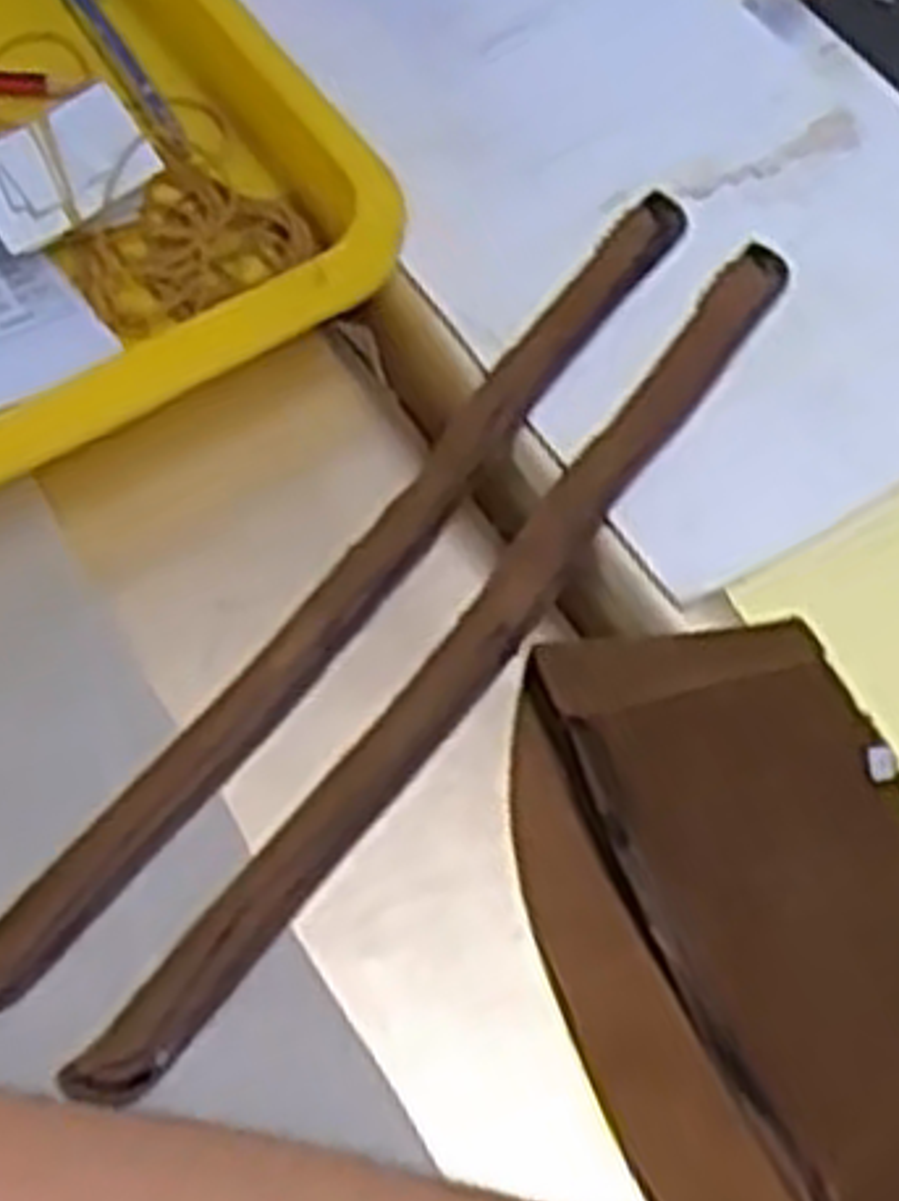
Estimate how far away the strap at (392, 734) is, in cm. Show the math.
Opposite edges: (782, 264), (93, 1103)
Real size ≈ 29.7 cm
Size in the image = √((782 - 93)² + (1103 - 264)²) = 1086 px
Focal length ≈ 1780 px
Depth = focal length · real size / size in the image = 1780 · 29.7 / 1086 = 48.7 cm
